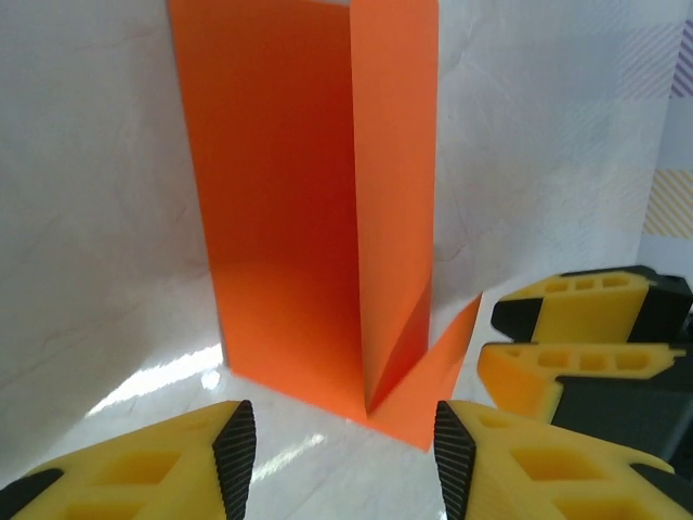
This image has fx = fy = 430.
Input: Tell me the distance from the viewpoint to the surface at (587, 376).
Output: ~137 millimeters
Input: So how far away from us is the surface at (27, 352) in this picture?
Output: ~84 millimeters
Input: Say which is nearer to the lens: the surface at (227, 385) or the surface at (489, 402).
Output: the surface at (227, 385)
